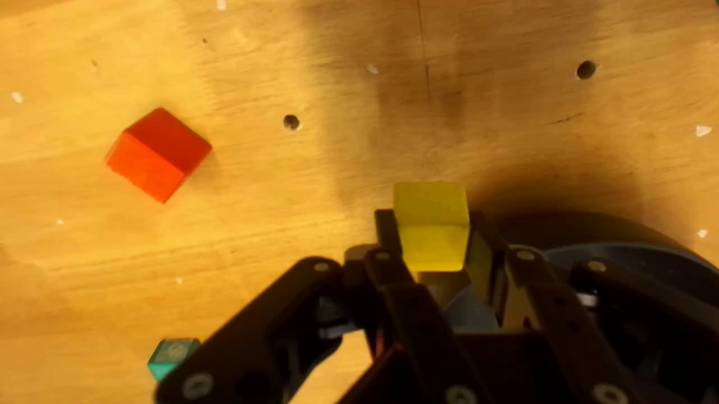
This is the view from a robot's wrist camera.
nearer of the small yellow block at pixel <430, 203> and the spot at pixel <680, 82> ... the small yellow block at pixel <430, 203>
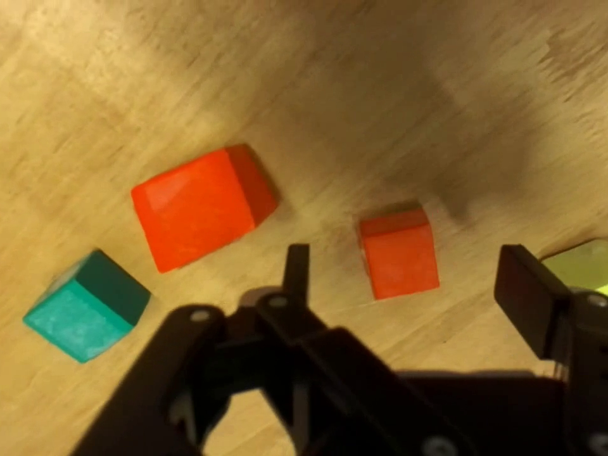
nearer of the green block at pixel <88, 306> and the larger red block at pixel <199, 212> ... the larger red block
